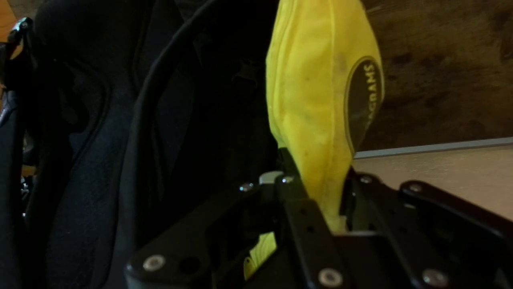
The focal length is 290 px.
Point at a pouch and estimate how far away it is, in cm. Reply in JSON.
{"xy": [313, 88], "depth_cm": 12.8}
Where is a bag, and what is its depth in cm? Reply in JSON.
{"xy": [96, 168], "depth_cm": 30.5}
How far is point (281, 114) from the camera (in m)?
0.136
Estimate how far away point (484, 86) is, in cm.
33.4
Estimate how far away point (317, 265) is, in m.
0.072
